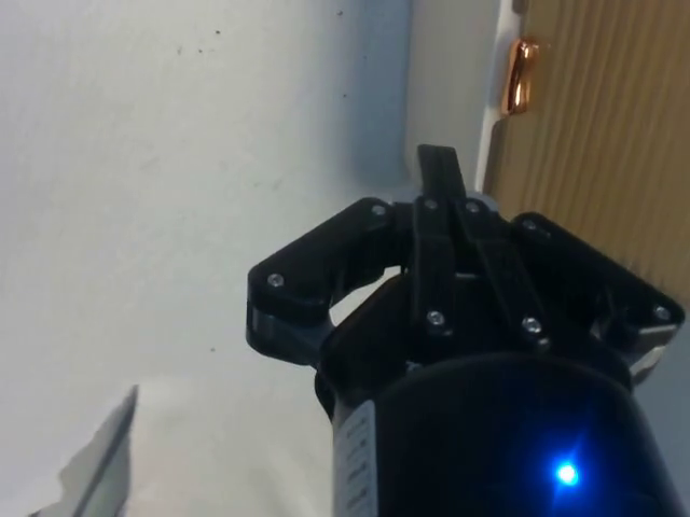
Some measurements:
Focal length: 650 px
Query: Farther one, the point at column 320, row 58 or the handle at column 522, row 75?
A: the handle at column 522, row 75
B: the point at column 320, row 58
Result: B
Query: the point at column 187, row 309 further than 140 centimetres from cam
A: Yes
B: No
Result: B
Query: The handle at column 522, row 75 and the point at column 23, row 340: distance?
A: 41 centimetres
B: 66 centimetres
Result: A
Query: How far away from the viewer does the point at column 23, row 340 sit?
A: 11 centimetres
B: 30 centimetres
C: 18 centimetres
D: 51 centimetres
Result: D
